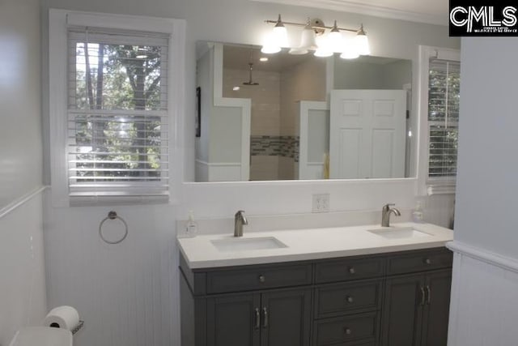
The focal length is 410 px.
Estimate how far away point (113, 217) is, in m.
2.529
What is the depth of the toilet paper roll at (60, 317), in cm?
181.6
